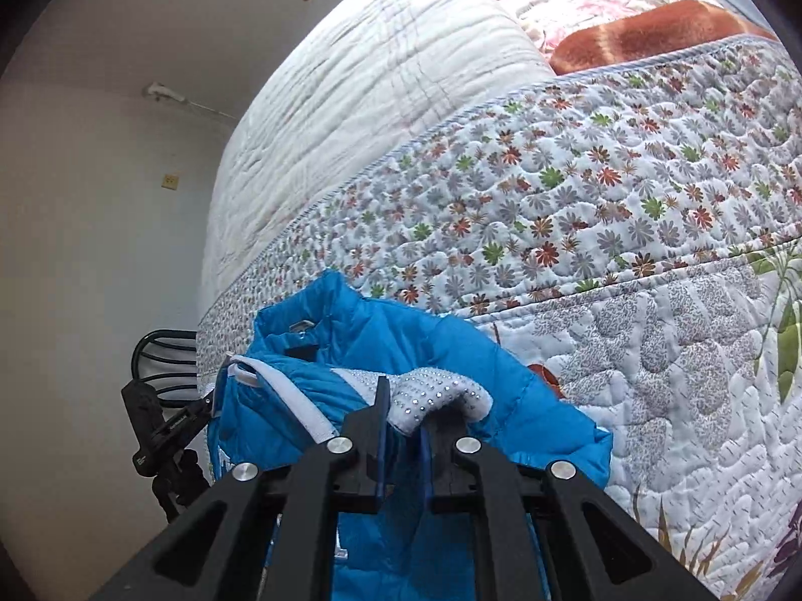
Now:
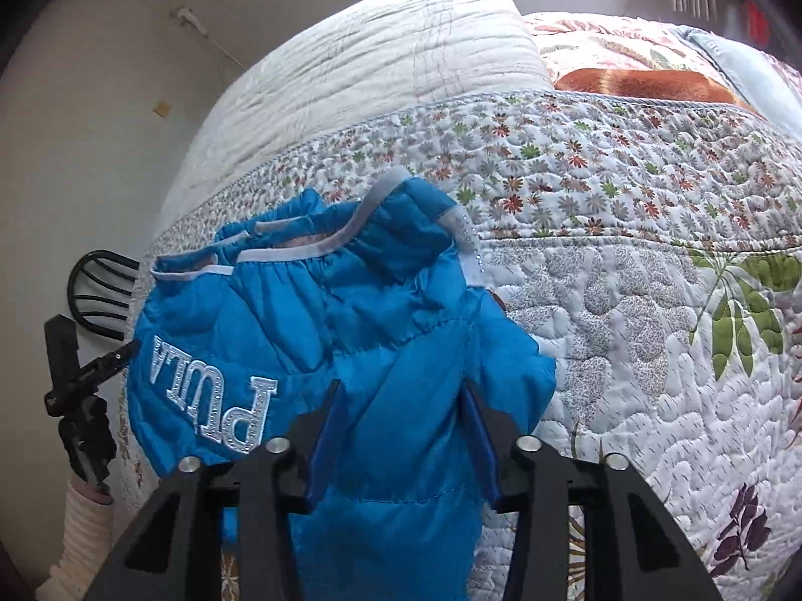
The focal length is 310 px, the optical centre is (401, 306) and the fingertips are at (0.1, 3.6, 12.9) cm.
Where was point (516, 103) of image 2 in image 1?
[519, 111]
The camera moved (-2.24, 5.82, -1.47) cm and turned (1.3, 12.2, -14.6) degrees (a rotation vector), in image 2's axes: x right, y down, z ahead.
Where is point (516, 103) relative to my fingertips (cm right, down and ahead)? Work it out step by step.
Match in image 1: (519, 111)
Lens distortion: too large to triangulate
Depth by eye ≈ 20.1 cm
Right of the camera ≈ 9.4 cm
Down from the camera ≈ -16.6 cm
Offset = (right, down, depth) − fingertips = (9.4, -16.6, 20.1) − (0.1, 3.6, 12.9) = (9.3, -20.2, 7.2) cm
Is that point where the fingertips would close? no
